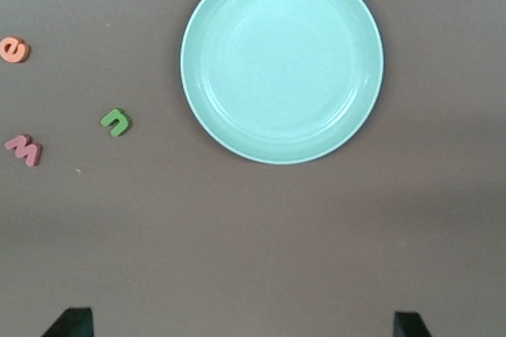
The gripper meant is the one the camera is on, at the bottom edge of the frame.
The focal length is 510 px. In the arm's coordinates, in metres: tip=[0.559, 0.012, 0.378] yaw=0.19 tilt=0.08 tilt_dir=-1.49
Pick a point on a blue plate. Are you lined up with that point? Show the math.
Blue plate: at (282, 53)
Where the gripper would land: (270, 123)
Error right in the picture ≈ 0.014 m
Error up in the picture ≈ 0.072 m
Picture right, in the arm's axes = (cos(yaw), sin(yaw)) = (cos(0.19), sin(0.19)) = (0.982, 0.189)
Picture up, in the arm's axes = (-sin(yaw), cos(yaw)) = (-0.189, 0.982)
Move = error right × picture right + error up × picture up = 0.014 × (0.982, 0.189) + 0.072 × (-0.189, 0.982) = (0.000, 0.073) m
New position = tip + move = (0.559, 0.012) + (0.000, 0.073) = (0.559, 0.085) m
Length of the move = √(0.000² + 0.073²) = 0.073 m
Lined up (within 0.02 m)? 0.073 ≥ 0.02, so no
